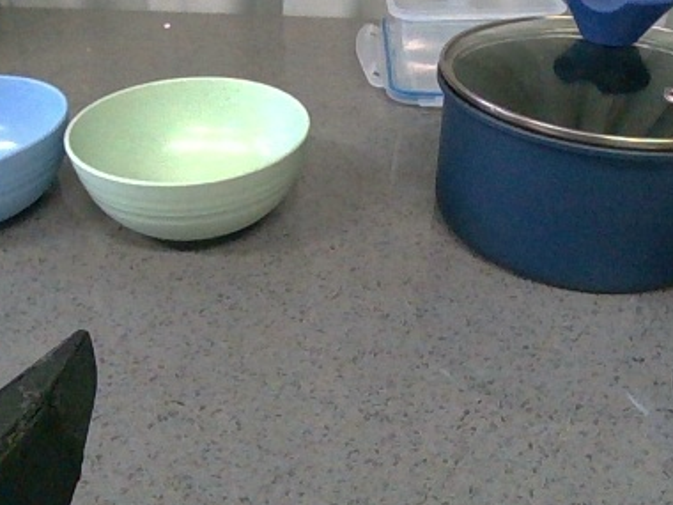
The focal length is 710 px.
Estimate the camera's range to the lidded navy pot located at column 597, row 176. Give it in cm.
approx. 31.0 centimeters

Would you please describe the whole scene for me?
A speckled grey countertop holds a light blue bowl and a pale green bowl on the left, and a dark blue pot with a glass lid on the right. A clear plastic container sits behind the pot. Part of a dark object, probably the gripper, shows at the lower left edge.

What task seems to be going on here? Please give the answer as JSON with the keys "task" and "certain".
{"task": "unclear, possibly handling kitchenware on a countertop", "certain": false}

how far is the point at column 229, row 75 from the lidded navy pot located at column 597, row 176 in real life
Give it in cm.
approx. 36.8 centimeters

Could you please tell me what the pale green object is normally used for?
It is a bowl, normally used for holding or serving food.

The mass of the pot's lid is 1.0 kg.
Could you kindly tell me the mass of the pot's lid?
It is 1.0 kg.

